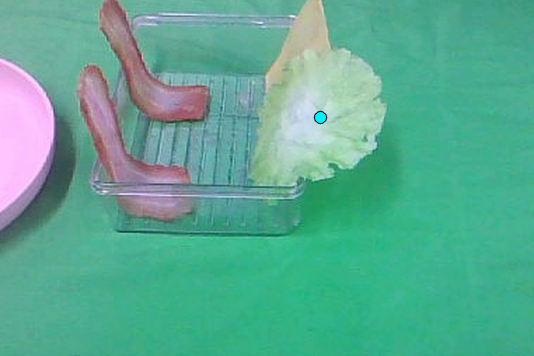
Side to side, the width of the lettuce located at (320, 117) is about 8.5 cm.
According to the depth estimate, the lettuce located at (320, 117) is 44.6 cm from the camera.
